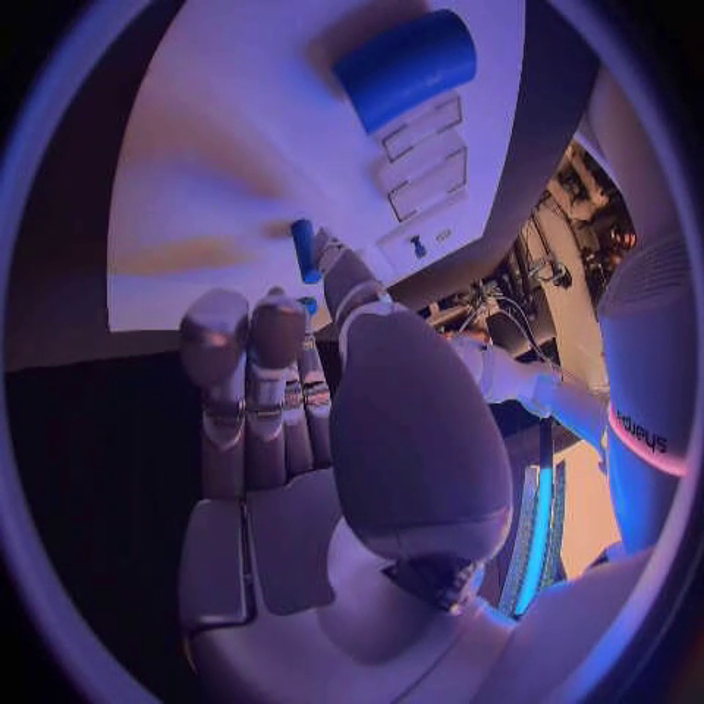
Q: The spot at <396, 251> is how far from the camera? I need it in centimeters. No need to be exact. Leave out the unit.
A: 24
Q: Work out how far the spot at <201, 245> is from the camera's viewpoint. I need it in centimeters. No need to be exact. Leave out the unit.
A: 11
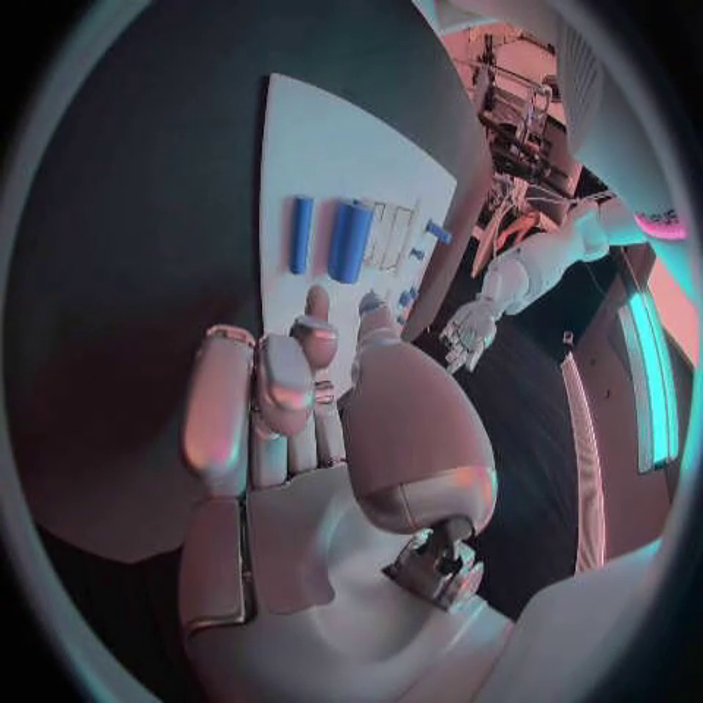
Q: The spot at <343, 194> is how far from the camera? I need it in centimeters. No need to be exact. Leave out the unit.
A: 16
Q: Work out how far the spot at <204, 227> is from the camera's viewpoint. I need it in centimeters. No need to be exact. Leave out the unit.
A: 10
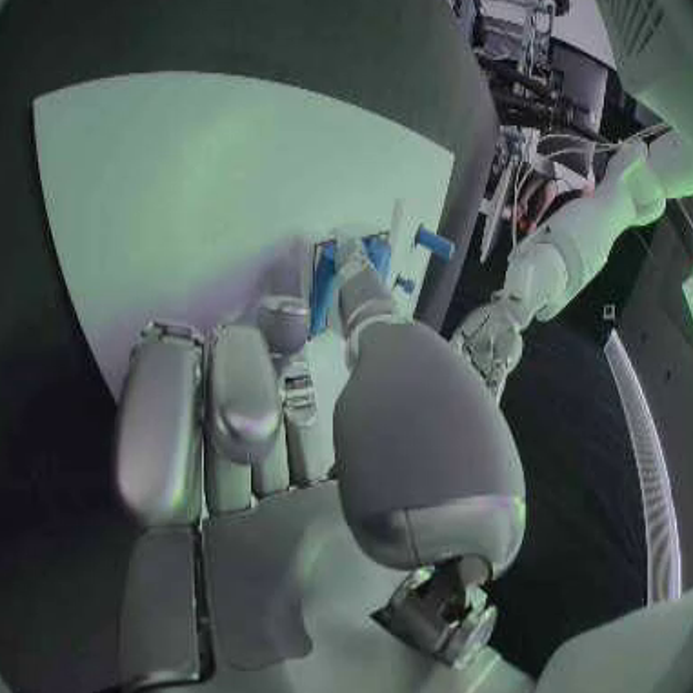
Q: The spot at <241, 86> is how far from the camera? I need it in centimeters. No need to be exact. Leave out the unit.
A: 7
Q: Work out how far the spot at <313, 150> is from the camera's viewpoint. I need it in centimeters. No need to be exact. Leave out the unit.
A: 12
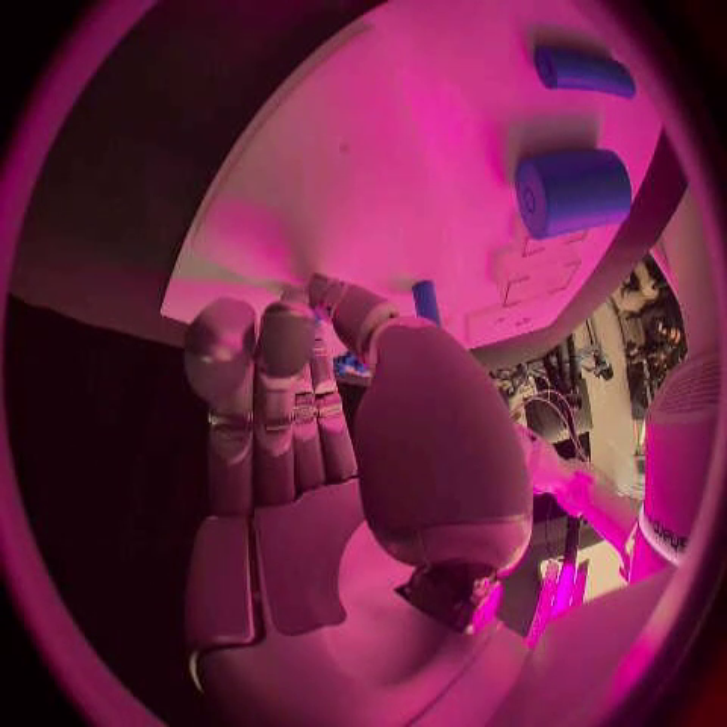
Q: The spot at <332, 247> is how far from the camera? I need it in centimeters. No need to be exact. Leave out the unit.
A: 11
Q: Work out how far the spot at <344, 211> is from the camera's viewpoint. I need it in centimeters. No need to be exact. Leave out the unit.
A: 9
